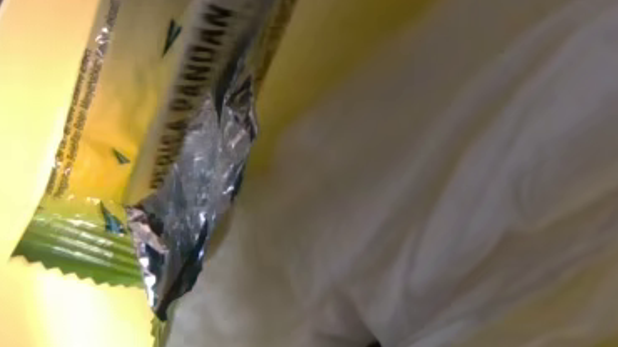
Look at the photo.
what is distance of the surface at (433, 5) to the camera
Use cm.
10.1 centimetres from the camera.

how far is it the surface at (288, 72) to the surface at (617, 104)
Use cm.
They're about 6.2 centimetres apart.

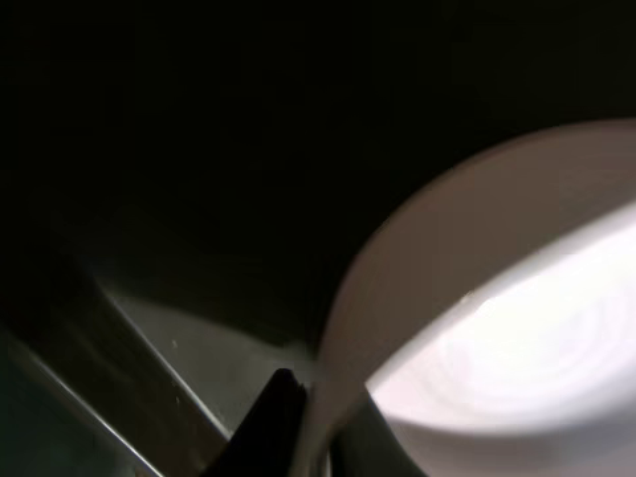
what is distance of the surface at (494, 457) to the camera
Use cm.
12.8 centimetres from the camera.

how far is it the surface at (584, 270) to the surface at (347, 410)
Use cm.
They're about 6.5 centimetres apart.

